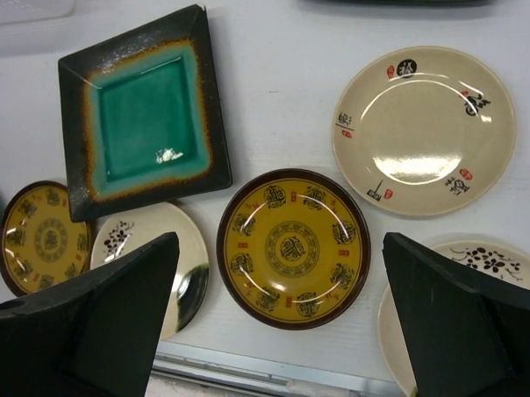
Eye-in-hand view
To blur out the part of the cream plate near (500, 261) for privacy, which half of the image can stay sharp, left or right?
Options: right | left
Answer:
left
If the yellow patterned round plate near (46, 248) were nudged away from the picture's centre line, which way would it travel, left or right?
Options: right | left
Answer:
left
